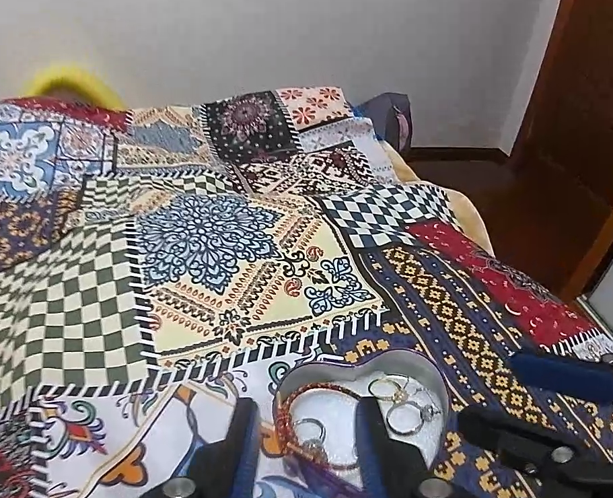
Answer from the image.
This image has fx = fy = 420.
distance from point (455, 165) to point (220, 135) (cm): 166
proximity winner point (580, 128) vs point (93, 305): point (93, 305)
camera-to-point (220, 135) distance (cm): 71
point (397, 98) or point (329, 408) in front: point (329, 408)
